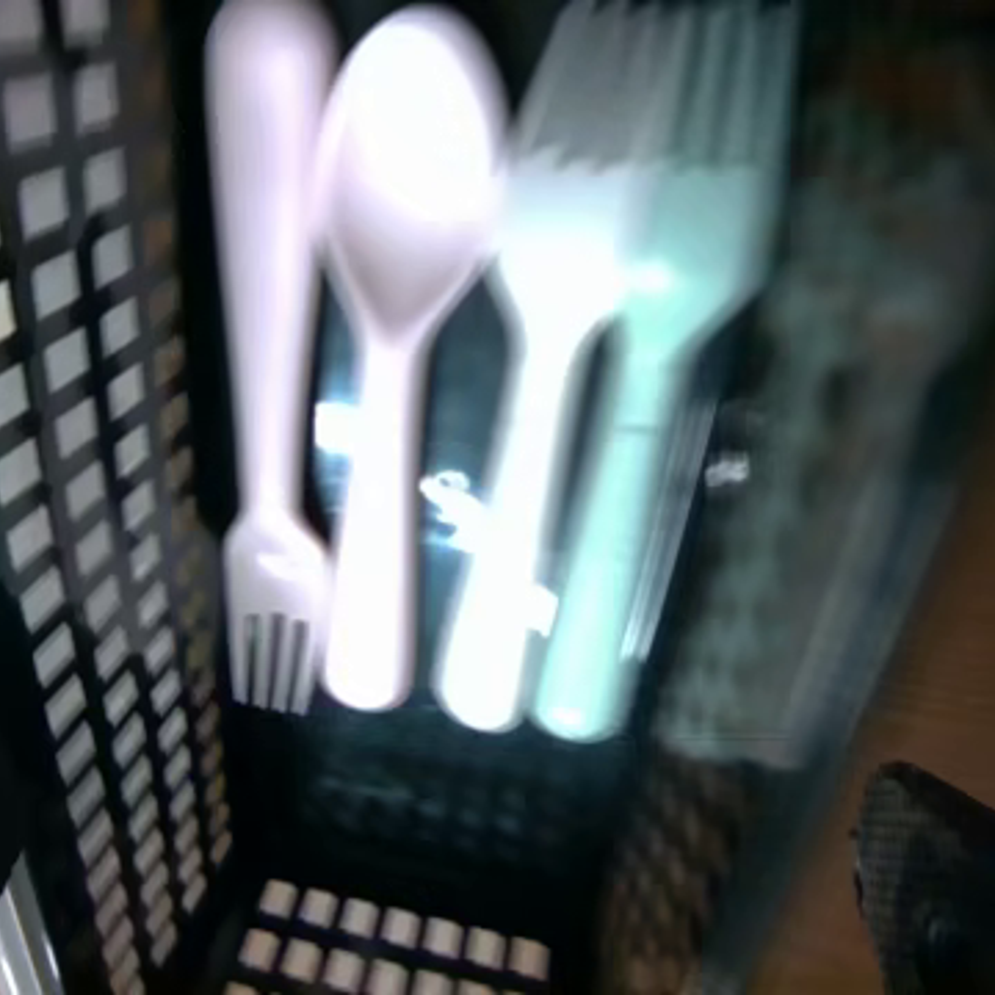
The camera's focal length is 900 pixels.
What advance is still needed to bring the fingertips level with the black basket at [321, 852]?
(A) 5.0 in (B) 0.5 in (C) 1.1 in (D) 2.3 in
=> A
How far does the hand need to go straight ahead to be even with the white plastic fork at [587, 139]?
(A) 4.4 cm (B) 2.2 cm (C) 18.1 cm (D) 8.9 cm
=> D
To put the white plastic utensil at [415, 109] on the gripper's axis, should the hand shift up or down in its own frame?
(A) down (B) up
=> B
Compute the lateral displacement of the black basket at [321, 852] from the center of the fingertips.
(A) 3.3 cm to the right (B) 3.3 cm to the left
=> B
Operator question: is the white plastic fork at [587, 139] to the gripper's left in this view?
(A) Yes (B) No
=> B
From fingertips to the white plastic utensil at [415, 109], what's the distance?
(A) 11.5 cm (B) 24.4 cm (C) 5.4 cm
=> A
